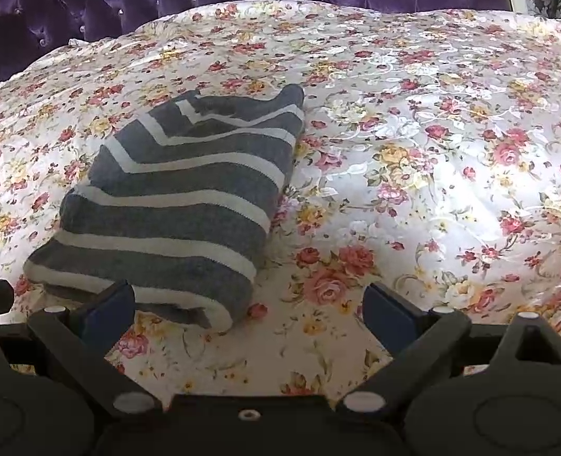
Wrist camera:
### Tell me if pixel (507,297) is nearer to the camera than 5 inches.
No

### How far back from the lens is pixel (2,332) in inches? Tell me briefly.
Pixel (2,332) is at a depth of 3 inches.

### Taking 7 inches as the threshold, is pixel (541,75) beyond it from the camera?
Yes

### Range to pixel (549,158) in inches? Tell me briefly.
Pixel (549,158) is at a depth of 12 inches.

